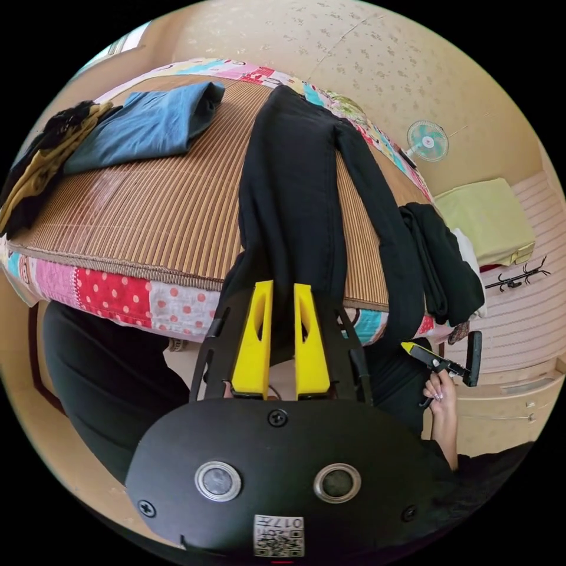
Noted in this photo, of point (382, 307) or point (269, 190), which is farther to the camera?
point (382, 307)

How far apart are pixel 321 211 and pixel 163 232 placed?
0.711ft

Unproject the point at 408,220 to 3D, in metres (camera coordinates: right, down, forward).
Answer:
(0.405, -0.226, 0.432)

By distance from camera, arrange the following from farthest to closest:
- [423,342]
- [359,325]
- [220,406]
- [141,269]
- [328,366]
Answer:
1. [423,342]
2. [359,325]
3. [141,269]
4. [328,366]
5. [220,406]

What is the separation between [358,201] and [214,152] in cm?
33.4

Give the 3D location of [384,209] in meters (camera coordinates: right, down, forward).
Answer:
(0.255, -0.203, 0.355)

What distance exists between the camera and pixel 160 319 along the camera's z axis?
6.47 inches

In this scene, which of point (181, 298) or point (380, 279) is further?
point (380, 279)

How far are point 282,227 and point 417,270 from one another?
1.226 ft

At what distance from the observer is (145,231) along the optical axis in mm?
149

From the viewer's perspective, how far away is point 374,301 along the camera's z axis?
0.922 feet

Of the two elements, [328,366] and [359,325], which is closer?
[328,366]

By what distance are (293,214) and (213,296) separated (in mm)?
151

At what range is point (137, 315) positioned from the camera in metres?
0.150

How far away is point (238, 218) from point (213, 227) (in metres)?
0.036

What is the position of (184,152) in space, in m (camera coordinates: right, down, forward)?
(-0.164, -0.222, 0.188)

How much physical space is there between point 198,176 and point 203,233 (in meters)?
0.102

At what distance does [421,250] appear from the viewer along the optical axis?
1.322ft

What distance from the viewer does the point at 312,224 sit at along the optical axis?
0.745 feet

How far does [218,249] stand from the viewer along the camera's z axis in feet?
0.616

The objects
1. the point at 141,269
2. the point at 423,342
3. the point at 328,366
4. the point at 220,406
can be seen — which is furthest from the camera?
the point at 423,342

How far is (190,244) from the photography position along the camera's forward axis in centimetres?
17.1

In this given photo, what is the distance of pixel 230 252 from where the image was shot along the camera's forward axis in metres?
0.191
